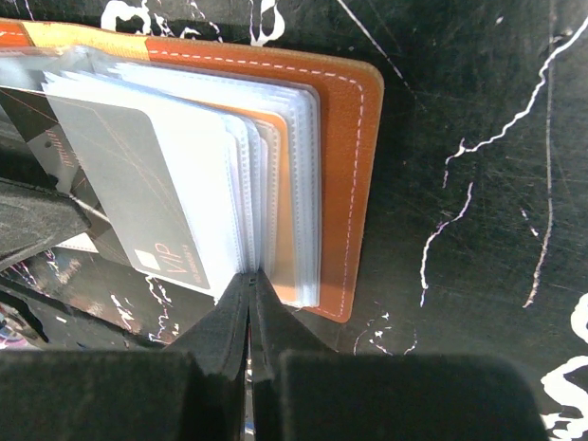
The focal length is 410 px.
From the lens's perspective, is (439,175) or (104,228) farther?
(104,228)

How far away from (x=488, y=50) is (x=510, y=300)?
0.076 m

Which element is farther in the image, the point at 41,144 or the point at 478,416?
the point at 41,144

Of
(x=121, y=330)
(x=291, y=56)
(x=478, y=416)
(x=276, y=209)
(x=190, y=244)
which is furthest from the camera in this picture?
(x=121, y=330)

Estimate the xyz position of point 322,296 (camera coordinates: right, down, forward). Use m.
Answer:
(0.010, 0.027, 0.147)

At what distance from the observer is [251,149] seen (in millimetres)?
99

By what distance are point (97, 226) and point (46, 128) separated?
0.045 m

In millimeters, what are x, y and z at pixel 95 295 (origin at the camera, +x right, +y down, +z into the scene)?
(-126, 48, 249)

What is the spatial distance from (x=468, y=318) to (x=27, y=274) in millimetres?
279

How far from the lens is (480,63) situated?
0.084 metres

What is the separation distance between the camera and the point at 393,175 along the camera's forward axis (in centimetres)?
10.9

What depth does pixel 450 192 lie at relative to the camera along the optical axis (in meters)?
0.107

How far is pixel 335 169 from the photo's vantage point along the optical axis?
0.105m

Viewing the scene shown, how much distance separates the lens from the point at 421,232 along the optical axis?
12.0cm

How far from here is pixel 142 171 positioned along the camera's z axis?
0.116 m

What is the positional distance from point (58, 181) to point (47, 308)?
233 mm

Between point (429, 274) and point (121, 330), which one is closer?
point (429, 274)

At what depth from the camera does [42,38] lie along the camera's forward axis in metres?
0.110

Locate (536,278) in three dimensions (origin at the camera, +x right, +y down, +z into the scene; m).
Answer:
(0.065, 0.016, 0.117)

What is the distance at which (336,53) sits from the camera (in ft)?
0.301

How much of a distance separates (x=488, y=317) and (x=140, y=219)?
0.386 feet

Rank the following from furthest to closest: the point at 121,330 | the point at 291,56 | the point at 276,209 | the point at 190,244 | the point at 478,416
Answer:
1. the point at 121,330
2. the point at 190,244
3. the point at 276,209
4. the point at 291,56
5. the point at 478,416
